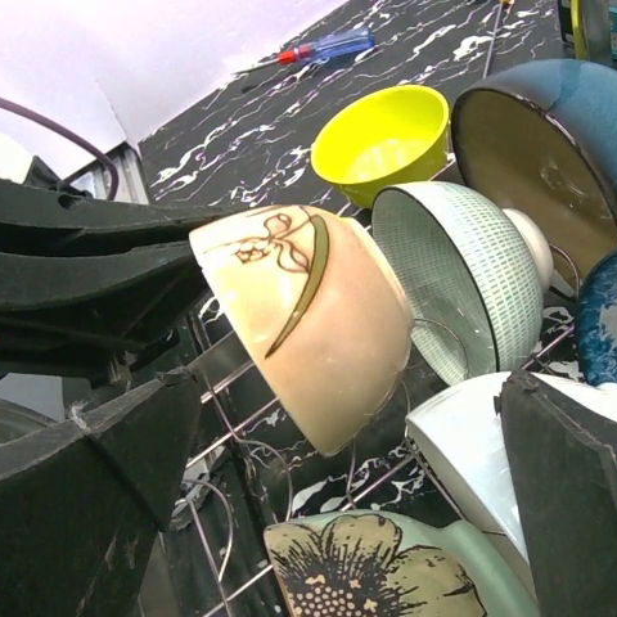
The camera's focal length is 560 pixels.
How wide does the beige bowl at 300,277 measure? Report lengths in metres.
0.065 m.
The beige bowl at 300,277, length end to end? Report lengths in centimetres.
9.5 cm.
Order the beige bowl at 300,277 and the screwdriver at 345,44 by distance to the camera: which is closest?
The beige bowl.
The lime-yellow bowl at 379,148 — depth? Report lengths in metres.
0.481 m.
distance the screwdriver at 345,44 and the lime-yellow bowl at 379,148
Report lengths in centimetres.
23.2 cm.
